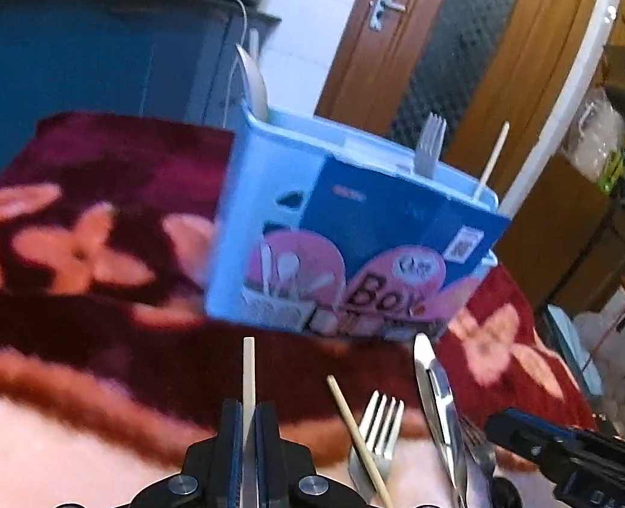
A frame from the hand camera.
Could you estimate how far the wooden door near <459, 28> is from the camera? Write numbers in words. One hundred seventeen centimetres
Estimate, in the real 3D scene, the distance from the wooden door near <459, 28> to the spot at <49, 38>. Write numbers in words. One hundred thirty-four centimetres
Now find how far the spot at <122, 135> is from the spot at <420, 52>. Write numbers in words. One hundred twenty-eight centimetres
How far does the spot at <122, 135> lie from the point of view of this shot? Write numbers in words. Thirty-six centimetres
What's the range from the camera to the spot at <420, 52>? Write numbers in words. One hundred twenty-six centimetres
